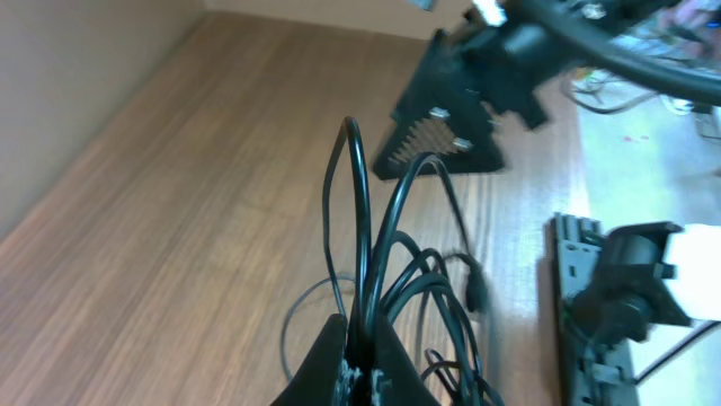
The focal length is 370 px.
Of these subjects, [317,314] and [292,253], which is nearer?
[317,314]

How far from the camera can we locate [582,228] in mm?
489

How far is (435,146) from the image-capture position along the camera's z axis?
0.677 feet

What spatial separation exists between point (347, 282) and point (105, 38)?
57.3 cm

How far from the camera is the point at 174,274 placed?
47.0 centimetres

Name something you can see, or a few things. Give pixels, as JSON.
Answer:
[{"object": "cables", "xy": [363, 230]}]

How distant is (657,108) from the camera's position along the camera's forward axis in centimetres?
187.5

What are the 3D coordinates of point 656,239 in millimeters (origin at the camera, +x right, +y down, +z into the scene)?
(259, 31, 316)

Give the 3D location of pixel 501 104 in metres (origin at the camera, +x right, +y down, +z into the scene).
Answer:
(0.075, -0.053, 0.194)

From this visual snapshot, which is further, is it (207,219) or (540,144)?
(540,144)

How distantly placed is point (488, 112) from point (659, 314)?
0.26 metres

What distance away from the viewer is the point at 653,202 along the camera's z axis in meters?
1.53

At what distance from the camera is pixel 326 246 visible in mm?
495

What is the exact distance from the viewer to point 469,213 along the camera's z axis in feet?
1.73

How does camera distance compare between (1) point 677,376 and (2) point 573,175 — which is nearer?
(2) point 573,175

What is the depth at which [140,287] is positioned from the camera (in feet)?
1.51

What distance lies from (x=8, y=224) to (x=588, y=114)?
86.04 inches

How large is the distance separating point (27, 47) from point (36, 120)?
97 mm
